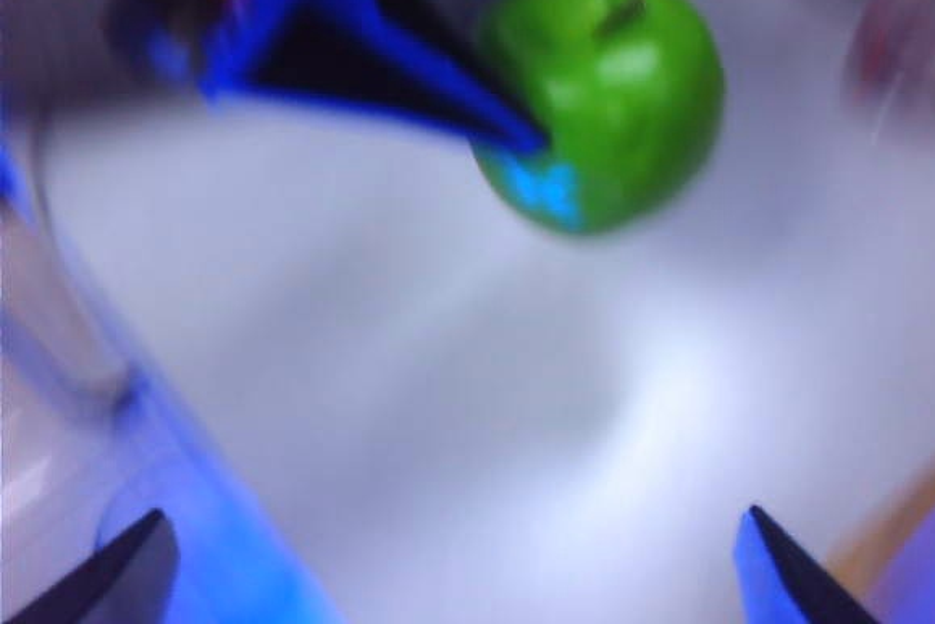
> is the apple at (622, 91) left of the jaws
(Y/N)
N
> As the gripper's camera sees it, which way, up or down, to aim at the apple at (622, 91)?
up
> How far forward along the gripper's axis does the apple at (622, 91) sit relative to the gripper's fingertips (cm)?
13.0
